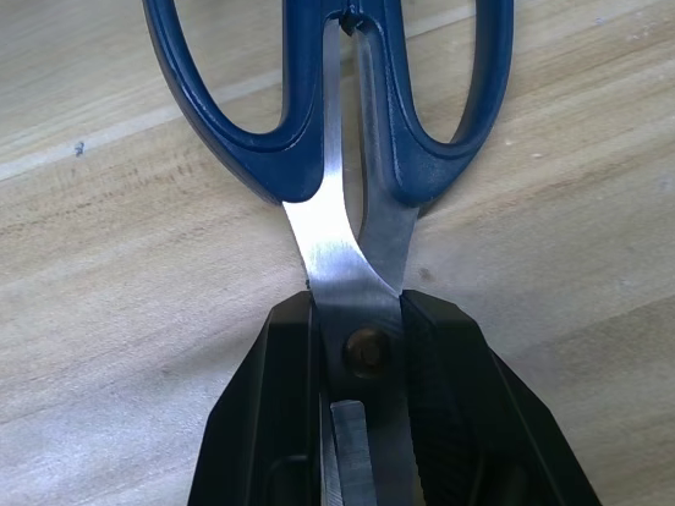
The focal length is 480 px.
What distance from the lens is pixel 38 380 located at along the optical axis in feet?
0.353

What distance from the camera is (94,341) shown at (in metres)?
0.110

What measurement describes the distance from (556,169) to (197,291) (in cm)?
8.8

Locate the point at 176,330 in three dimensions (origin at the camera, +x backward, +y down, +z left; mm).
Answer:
(-109, 18, 37)

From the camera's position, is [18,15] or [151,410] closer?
[151,410]

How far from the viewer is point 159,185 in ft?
0.385

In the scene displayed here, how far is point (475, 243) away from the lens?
0.111m

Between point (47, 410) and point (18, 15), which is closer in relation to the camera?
point (47, 410)

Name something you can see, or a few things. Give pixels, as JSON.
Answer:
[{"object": "dark-blue-handled scissors", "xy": [345, 113]}]

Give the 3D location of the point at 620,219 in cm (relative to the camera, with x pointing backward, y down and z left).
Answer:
(-11.1, -0.8, -6.4)

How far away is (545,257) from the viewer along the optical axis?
0.360ft

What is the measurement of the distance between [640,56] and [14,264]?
0.531ft

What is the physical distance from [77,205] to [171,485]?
7.1 cm

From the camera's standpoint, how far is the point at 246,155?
9.4cm

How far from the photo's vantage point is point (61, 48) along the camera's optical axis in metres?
0.131

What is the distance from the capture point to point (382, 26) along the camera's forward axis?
0.103 metres

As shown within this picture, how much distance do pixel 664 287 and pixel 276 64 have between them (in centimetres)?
10.4
